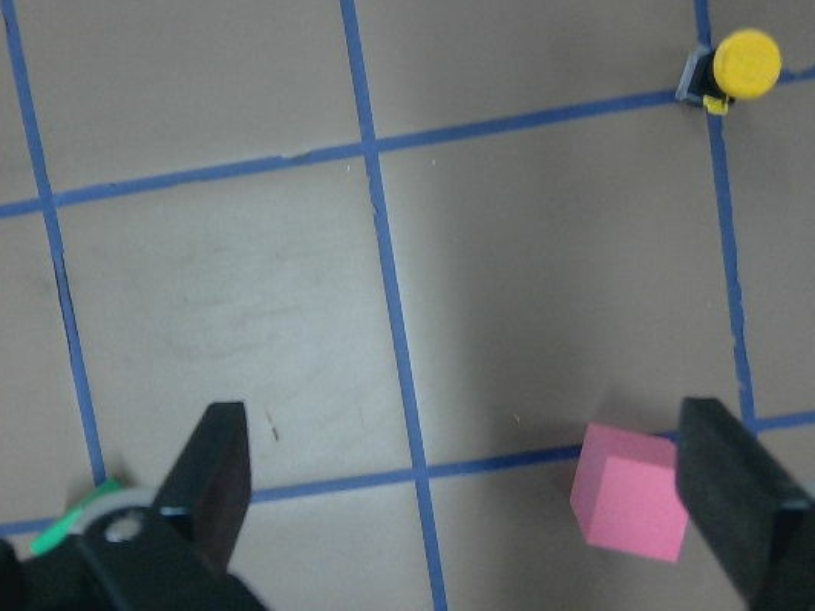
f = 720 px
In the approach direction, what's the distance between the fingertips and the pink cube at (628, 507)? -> Approx. 26.7 cm.
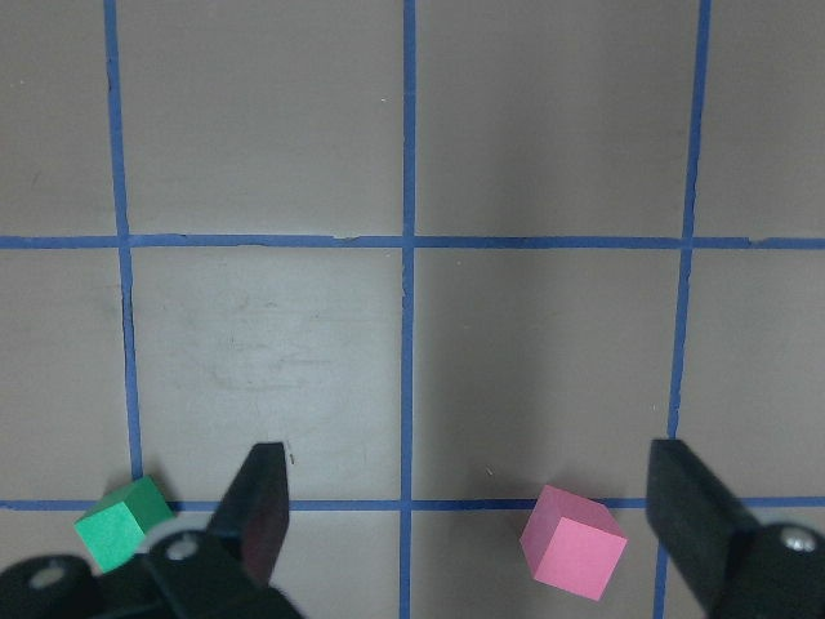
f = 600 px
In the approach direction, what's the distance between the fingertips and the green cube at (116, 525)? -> Approx. 28.7 cm.
